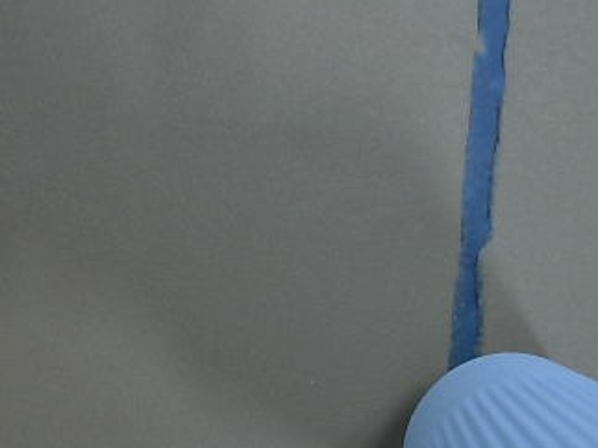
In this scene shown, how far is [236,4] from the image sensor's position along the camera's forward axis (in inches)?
8.96

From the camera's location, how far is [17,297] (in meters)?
0.23

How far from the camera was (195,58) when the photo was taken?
0.23 meters

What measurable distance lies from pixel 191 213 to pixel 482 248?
0.08 metres

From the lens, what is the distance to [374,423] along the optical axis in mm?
242

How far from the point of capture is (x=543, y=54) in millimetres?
236

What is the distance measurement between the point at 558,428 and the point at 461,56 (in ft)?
0.34

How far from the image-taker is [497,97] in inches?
9.30

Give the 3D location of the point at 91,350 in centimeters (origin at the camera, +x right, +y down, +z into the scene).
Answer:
(-5.4, 3.3, 23.4)

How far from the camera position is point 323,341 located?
0.24 m

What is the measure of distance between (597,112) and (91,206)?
0.14 meters

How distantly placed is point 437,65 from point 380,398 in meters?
0.09

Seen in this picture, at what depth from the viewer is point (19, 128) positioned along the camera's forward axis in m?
0.23

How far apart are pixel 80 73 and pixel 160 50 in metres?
0.02

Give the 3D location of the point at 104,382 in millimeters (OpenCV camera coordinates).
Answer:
(-51, 42, 235)

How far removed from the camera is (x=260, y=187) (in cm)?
23.3

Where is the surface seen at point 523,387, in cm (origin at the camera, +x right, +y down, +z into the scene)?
(5.7, 4.1, 21.5)

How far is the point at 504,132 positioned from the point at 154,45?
3.85 inches
